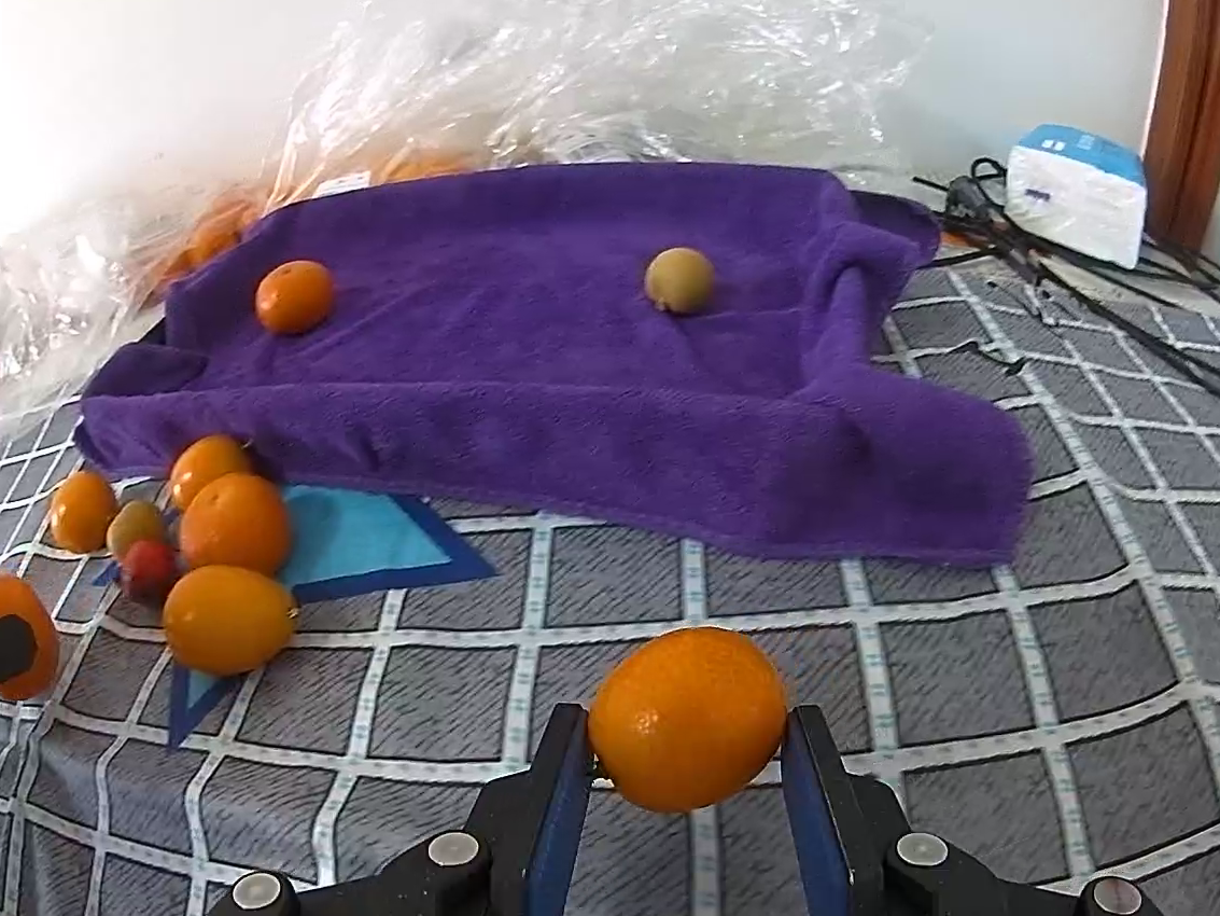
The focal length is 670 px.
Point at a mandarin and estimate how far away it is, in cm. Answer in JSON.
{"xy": [685, 718], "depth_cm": 10.4}
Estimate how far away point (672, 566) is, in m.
0.179
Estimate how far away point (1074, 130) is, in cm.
34.9
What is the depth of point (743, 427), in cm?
16.4
